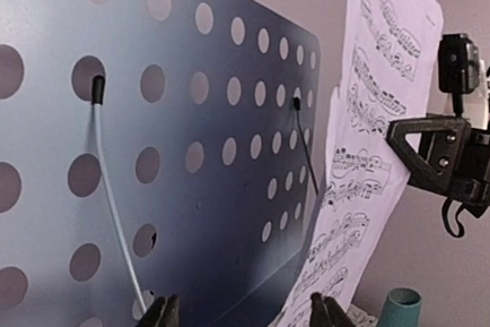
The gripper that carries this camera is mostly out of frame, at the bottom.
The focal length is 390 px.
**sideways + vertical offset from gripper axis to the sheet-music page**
Shift 4.2 inches right and 1.5 inches up.

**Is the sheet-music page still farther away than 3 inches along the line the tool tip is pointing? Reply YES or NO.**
YES

